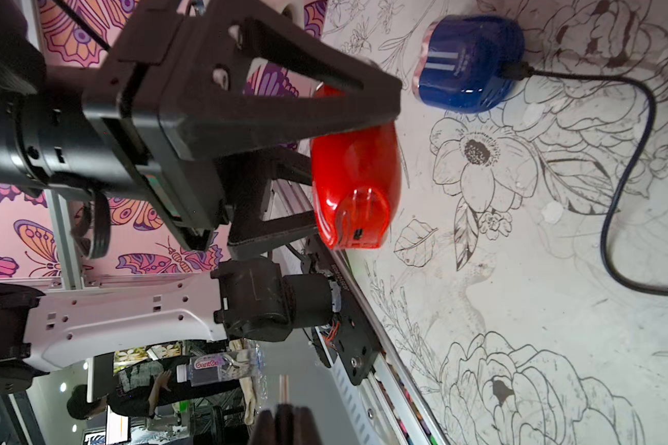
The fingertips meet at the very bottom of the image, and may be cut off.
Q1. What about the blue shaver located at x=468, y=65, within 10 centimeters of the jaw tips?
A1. no

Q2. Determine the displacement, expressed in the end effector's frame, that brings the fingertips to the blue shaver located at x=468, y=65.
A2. 11.4 centimeters to the right, then 7.9 centimeters up, then 17.6 centimeters forward

